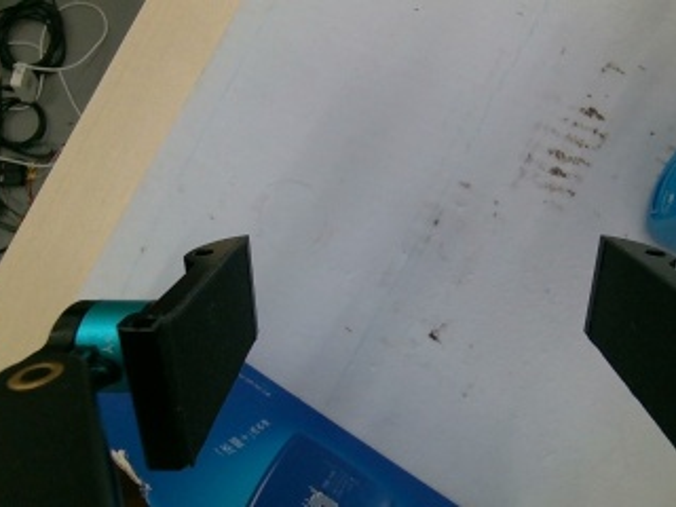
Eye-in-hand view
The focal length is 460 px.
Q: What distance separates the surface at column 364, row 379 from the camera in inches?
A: 12.1
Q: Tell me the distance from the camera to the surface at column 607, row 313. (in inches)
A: 3.9
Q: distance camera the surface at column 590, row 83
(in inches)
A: 11.4
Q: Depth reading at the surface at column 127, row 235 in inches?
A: 14.1
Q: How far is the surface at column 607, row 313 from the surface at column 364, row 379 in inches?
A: 8.9
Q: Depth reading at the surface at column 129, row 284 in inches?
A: 13.9
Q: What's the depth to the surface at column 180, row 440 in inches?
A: 3.0
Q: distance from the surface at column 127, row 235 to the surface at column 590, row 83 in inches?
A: 13.6
